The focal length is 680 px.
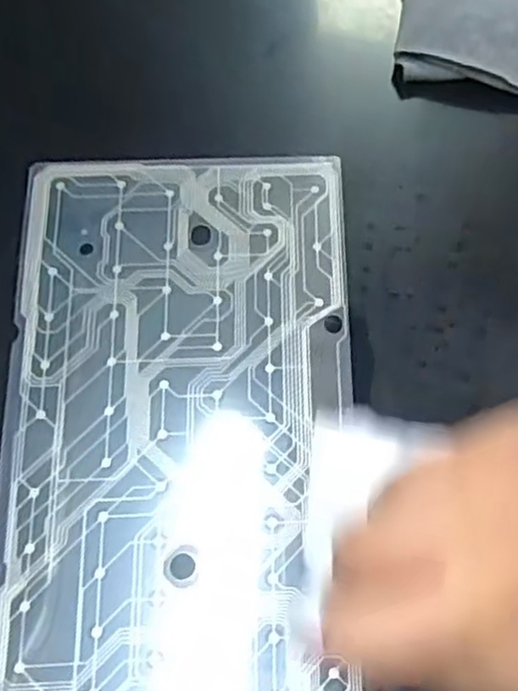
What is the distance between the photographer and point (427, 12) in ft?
0.976

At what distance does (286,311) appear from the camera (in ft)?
0.852

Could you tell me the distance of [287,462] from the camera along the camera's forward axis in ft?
0.768

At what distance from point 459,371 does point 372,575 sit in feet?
0.335

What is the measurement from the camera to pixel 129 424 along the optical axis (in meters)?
0.247

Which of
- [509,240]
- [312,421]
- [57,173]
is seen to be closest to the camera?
[312,421]

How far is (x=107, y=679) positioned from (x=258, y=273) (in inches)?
6.00

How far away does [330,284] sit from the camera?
0.262 m

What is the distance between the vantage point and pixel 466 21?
0.296 meters

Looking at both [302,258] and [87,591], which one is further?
[302,258]

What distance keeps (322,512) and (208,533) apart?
0.129 ft

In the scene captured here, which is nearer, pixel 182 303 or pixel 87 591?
pixel 87 591

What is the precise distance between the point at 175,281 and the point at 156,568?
0.108 metres

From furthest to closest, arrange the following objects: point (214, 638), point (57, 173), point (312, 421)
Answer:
point (57, 173) > point (312, 421) > point (214, 638)

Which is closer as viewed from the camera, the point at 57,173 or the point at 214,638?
the point at 214,638

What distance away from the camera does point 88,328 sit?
0.872 ft

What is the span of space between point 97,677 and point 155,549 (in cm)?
4.3

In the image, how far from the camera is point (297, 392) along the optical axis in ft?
0.800

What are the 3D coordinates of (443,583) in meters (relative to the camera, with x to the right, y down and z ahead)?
(0.044, 0.057, 0.150)

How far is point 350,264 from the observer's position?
0.867 feet

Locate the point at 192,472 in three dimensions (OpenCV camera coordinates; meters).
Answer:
(-0.022, 0.045, 0.237)

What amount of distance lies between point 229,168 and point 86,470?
13.2cm

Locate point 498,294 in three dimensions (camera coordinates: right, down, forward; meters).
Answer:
(0.092, -0.019, 0.253)
